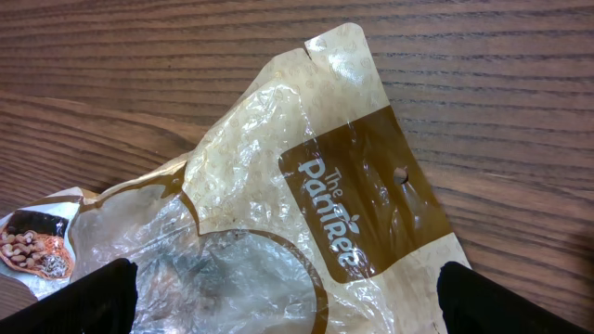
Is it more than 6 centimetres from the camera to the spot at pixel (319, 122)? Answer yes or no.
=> yes
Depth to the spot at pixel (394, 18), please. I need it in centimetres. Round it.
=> 15
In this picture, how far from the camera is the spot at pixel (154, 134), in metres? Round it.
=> 0.18
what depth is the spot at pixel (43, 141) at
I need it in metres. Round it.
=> 0.20
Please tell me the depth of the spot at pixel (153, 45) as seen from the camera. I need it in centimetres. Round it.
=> 17
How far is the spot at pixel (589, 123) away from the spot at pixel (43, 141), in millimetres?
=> 302
